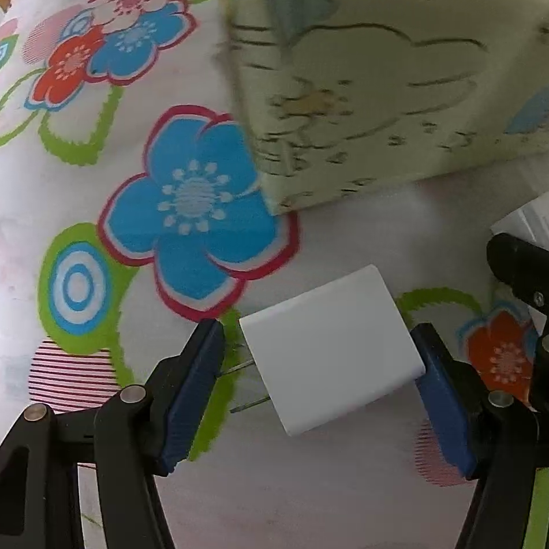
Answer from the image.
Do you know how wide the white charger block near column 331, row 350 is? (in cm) Around 4.4 cm, I'd say.
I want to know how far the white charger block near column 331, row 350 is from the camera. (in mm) Estimated at 97 mm.
